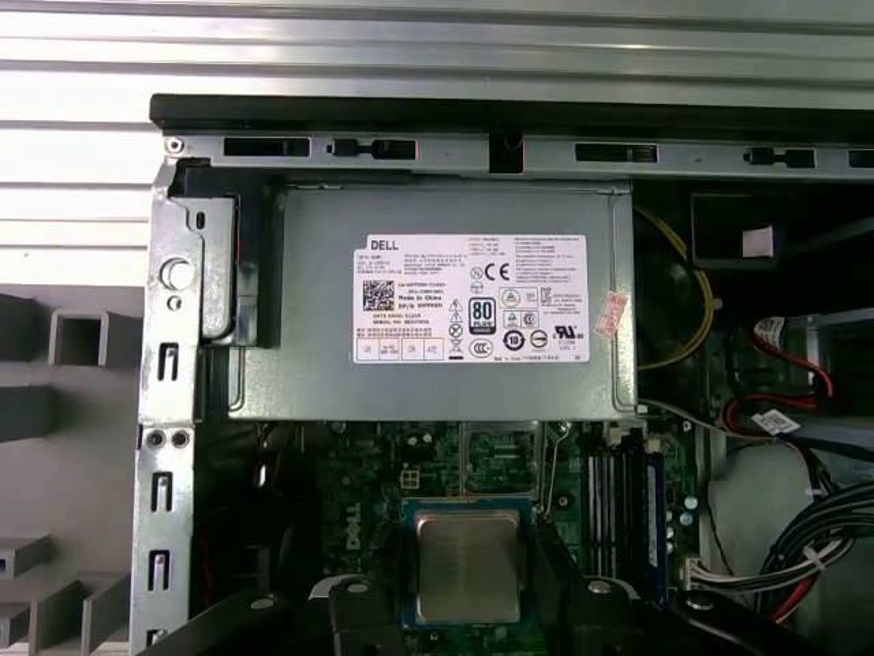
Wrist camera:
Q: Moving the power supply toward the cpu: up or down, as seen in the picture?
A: down
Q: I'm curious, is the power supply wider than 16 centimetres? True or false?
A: false
